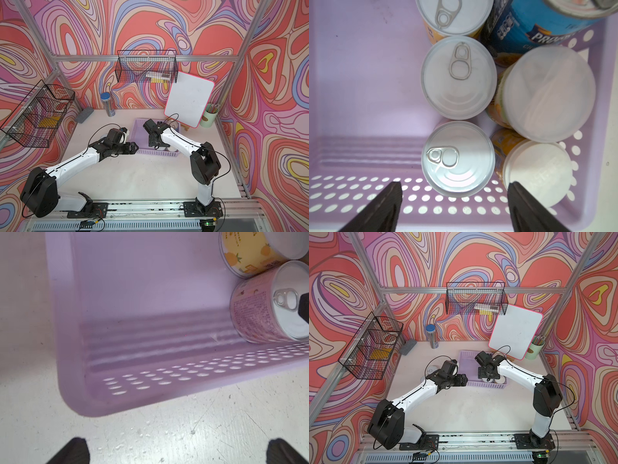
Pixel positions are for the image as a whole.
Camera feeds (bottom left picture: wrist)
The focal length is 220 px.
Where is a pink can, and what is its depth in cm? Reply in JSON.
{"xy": [259, 314], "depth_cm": 21.8}
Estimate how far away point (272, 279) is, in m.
0.210
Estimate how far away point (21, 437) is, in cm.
16.5
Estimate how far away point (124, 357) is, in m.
0.200
